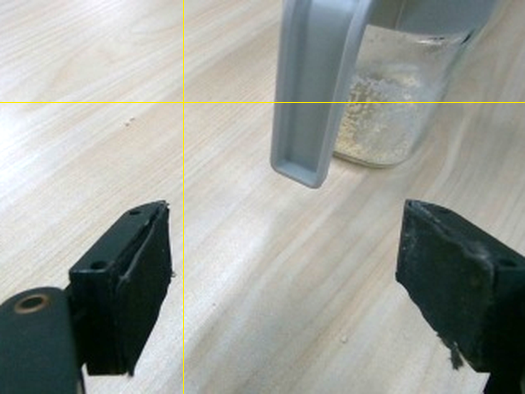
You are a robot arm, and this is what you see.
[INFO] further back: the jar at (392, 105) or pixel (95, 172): pixel (95, 172)
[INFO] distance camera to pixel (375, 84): 14 centimetres
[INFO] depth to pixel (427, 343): 13 centimetres
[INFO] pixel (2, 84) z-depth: 21 centimetres
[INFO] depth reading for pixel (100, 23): 25 centimetres
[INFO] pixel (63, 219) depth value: 15 centimetres
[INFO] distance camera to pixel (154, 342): 13 centimetres
